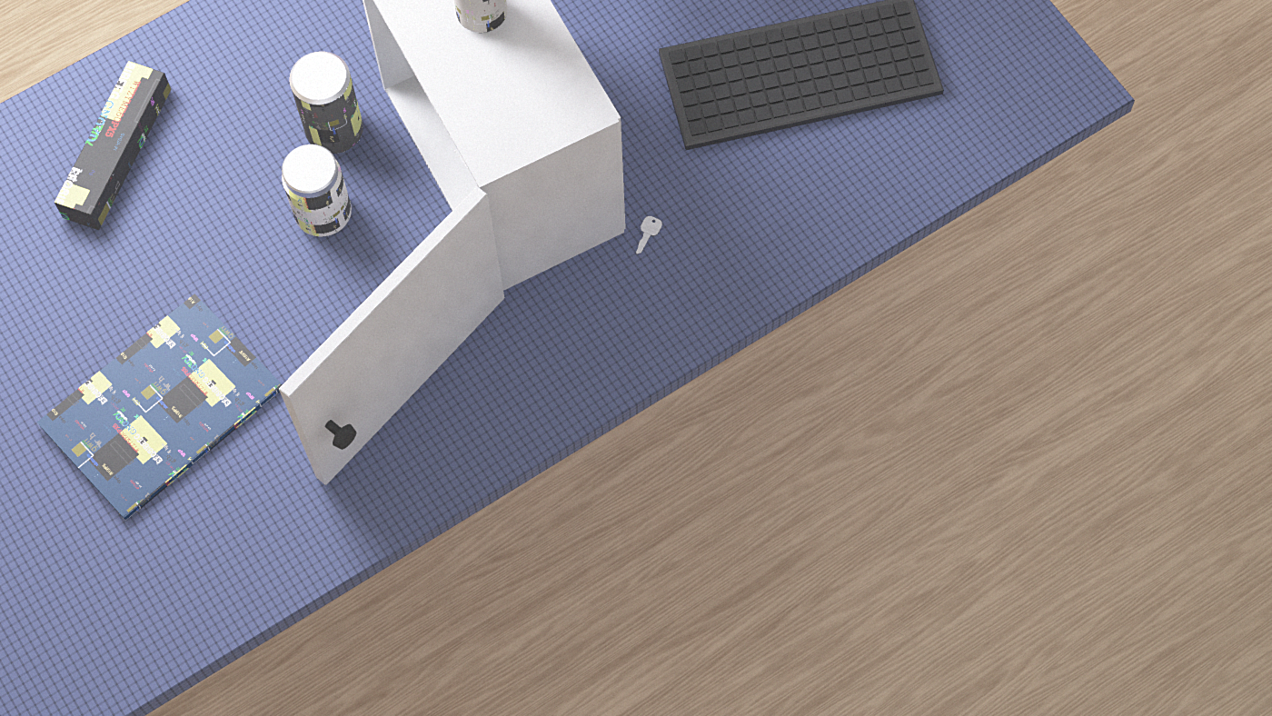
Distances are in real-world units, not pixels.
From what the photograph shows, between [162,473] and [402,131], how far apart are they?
1.570ft

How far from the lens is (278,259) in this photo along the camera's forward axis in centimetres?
252.1

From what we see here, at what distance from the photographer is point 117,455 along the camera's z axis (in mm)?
2421

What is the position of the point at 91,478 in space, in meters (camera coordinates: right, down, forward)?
(-0.577, 0.127, 2.411)

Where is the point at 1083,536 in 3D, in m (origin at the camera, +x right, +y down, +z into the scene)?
(0.608, 0.242, 3.092)

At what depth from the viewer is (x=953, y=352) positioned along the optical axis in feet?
10.502

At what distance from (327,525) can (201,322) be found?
274 mm

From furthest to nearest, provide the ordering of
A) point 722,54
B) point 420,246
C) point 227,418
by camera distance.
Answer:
point 722,54, point 227,418, point 420,246

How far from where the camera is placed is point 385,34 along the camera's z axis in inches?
98.38

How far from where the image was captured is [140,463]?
2.417 m

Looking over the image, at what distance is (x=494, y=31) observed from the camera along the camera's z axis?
7.668 ft

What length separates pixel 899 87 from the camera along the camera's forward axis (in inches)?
101.34

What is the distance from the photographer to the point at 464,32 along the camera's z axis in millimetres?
2337

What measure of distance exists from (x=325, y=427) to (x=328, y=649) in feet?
2.668

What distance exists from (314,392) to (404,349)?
150 millimetres

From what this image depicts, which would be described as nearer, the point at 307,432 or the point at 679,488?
the point at 307,432

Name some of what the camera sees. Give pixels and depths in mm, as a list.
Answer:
- book (160, 406): 2442 mm
- jar (316, 190): 2433 mm

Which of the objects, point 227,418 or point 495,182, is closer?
point 495,182
